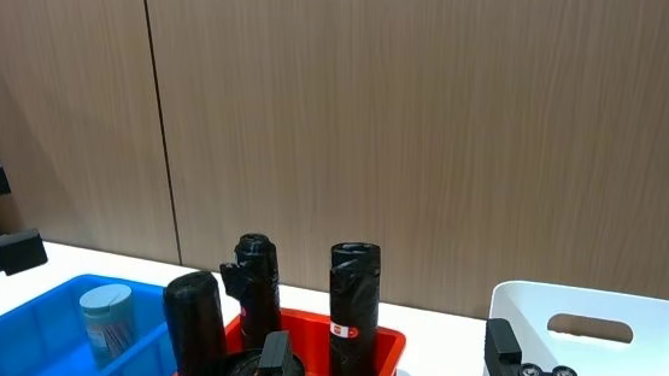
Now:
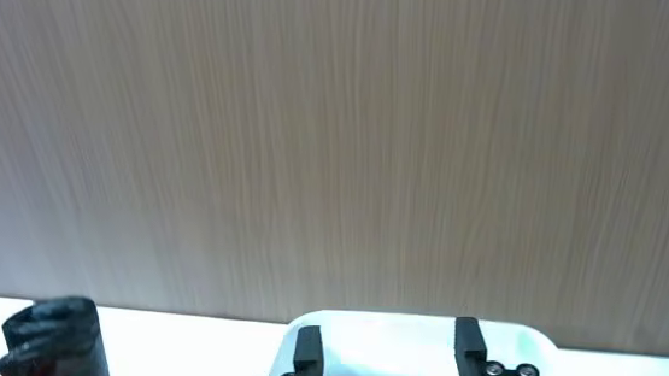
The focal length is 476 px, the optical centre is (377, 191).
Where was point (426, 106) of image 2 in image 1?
[598, 136]
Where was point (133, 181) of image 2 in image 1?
[361, 188]
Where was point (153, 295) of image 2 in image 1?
hidden
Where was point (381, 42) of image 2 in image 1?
[568, 89]
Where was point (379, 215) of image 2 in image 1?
[551, 221]
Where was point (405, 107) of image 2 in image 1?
[582, 136]
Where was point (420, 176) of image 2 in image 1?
[588, 190]
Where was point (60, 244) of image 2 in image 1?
[293, 235]
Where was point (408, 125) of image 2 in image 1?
[582, 150]
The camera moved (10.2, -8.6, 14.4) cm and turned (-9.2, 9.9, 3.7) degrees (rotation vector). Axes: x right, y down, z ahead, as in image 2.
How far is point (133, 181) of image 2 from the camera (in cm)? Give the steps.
In image 1: (361, 188)
Lens distortion: small
Without the rotation = (361, 188) rotated by (9.2, -9.9, -3.7) degrees = (274, 114)
Disparity in x = 274 − 133 = 141 px
Pixels from centre = 274 − 377 = -103 px
Depth = (focal length × move right − pixels from centre × move ahead) ÷ disparity = (476 × 10.2 − (-103) × 14.4) ÷ 141 = (4855.2 − (-1483.2)) ÷ 141 = 6338.4 ÷ 141 = 45.0 cm
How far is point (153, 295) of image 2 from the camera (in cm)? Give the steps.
In image 1: hidden, so can't triangulate
Depth by eye ≈ 51.0 cm
